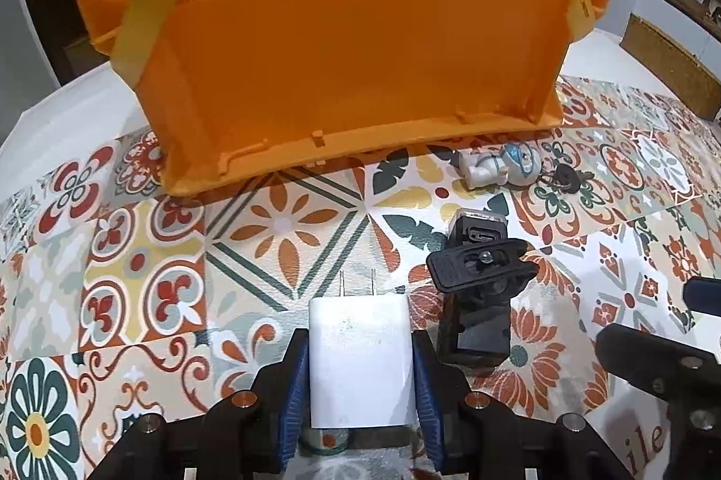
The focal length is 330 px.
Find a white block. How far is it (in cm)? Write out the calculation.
Location: (362, 376)
Endpoints: (309, 363), (411, 359)
Span in the image = √((411 - 309)² + (363 - 359)²) = 102 px
Physical span ≈ 3.4 cm
Depth = focal length · physical span / span in the image = 330 · 3.4 / 102 = 11.0 cm
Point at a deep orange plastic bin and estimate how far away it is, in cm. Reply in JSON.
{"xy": [412, 31], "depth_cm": 13.2}
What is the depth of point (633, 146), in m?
0.227
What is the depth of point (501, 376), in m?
0.130
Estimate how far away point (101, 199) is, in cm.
18.7
